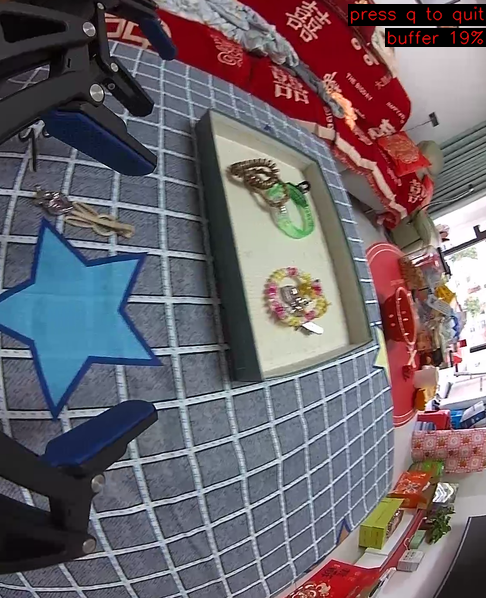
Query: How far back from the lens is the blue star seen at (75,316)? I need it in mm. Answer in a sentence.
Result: From the lens, the blue star seen at (75,316) is about 153 mm away.
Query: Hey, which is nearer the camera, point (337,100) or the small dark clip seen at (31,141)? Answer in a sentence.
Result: In this photo, of point (337,100) and the small dark clip seen at (31,141), the one closer to the camera is the small dark clip seen at (31,141).
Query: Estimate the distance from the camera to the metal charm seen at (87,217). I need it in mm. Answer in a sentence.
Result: The distance from the camera to the metal charm seen at (87,217) is 170 mm.
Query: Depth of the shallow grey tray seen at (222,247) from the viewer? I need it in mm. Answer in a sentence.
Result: The shallow grey tray seen at (222,247) sits 226 mm from the camera.
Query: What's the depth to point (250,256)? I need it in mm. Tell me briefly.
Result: Point (250,256) appears at a camera distance of 266 mm.
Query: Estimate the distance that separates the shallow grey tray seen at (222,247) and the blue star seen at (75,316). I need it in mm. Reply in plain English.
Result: Straight-line distance, the shallow grey tray seen at (222,247) to the blue star seen at (75,316): 132 mm.
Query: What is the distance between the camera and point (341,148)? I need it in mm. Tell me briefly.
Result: The picture puts point (341,148) at a depth of 1129 mm.
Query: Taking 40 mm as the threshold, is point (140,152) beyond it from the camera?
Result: yep
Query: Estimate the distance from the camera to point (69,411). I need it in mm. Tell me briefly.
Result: The depth of point (69,411) is 133 mm.
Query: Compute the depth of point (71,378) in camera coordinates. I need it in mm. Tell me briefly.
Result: From the lens, point (71,378) is about 141 mm away.
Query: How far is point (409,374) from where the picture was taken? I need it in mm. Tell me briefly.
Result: Along the camera's viewing axis, point (409,374) is 759 mm out.
